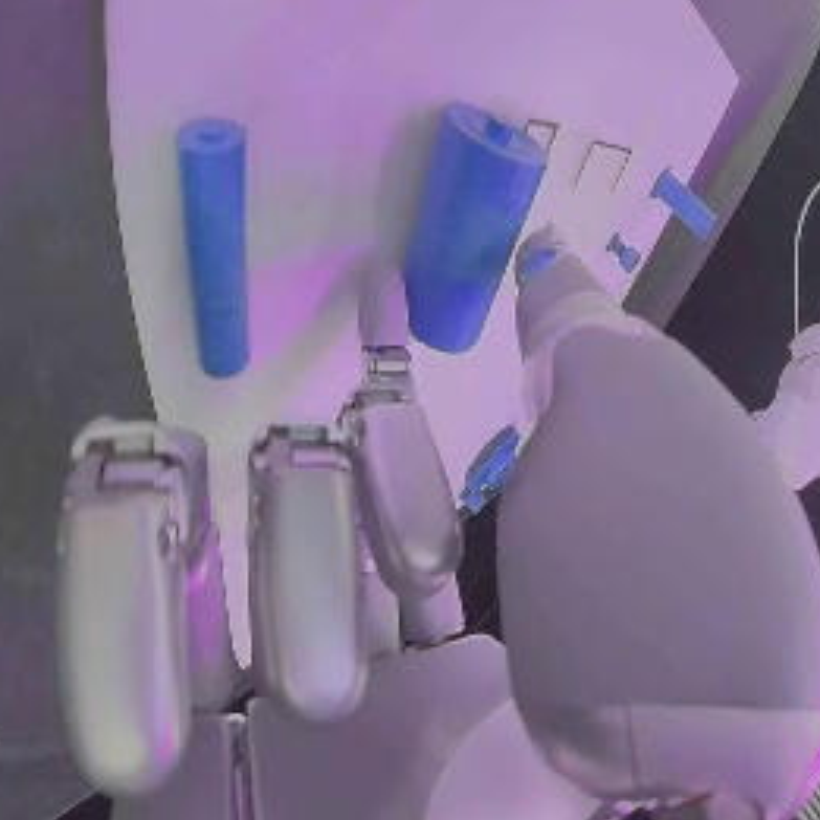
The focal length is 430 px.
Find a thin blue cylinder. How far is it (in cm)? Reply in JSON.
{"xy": [212, 243], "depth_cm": 7.5}
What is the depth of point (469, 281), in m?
0.126
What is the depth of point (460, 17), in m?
0.096
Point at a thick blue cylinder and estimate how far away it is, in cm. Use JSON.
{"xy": [469, 221], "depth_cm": 11.4}
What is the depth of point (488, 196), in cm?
10.9
